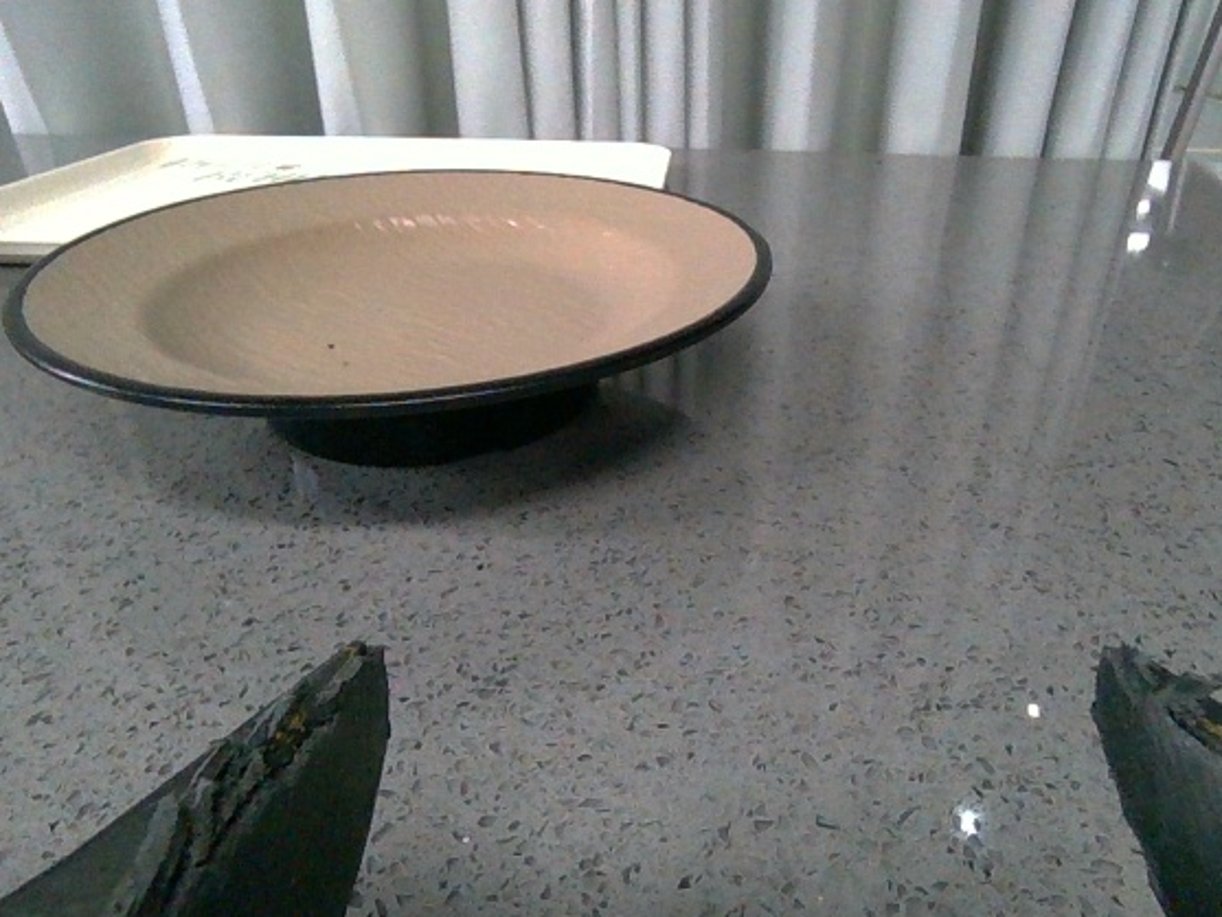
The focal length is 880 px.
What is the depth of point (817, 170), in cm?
64.5
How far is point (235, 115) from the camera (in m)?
0.716
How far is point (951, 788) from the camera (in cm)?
15.9
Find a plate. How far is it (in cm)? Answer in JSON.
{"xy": [411, 279], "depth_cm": 33.5}
